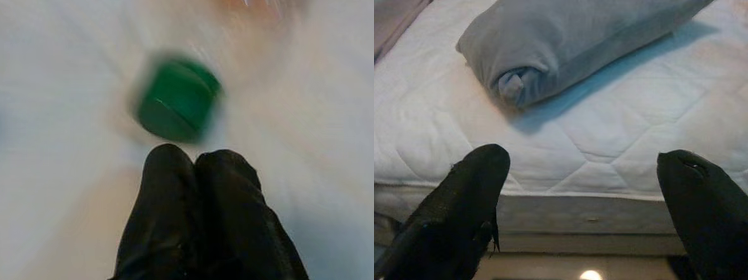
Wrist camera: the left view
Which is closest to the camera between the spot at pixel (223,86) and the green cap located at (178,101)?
the green cap located at (178,101)

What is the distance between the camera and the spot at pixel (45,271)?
10.6 cm

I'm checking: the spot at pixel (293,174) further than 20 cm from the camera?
no

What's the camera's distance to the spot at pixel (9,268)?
10.6 cm

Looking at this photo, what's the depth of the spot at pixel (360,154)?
13.1 cm

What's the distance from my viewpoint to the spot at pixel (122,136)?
12.9 cm

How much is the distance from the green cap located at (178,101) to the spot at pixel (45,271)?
7.1 cm

